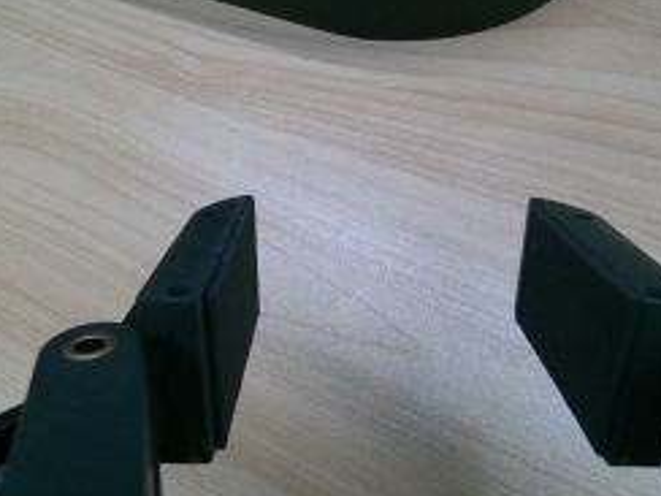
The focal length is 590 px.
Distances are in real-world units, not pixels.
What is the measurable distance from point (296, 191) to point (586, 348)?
0.344 ft

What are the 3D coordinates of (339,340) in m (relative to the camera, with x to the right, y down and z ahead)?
(0.002, 0.023, 0.146)

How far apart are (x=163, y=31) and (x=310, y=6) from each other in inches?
2.20

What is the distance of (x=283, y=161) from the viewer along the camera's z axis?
0.582 ft

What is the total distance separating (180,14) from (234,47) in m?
0.030

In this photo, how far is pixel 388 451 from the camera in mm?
132

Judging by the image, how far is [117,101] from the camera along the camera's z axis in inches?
7.74

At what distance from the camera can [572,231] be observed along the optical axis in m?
0.087

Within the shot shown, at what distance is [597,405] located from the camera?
0.078 metres

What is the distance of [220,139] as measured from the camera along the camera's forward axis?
0.602 feet

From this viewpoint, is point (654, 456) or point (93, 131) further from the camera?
point (93, 131)

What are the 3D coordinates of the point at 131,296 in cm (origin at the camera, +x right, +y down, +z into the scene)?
(-5.3, 1.3, 15.8)

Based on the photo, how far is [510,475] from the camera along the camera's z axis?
0.127 metres

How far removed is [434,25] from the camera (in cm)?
19.4

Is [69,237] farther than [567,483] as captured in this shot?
Yes

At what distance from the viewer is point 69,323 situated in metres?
0.155

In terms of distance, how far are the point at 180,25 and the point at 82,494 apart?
0.646 ft

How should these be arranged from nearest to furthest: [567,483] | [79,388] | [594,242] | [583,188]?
[79,388]
[594,242]
[567,483]
[583,188]

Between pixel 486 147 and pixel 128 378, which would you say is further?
pixel 486 147

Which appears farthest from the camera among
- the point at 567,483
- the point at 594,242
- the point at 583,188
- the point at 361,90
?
the point at 361,90

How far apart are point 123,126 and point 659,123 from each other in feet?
0.548

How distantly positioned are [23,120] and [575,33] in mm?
189

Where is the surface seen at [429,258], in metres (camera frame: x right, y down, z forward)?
(0.026, 0.003, 0.156)
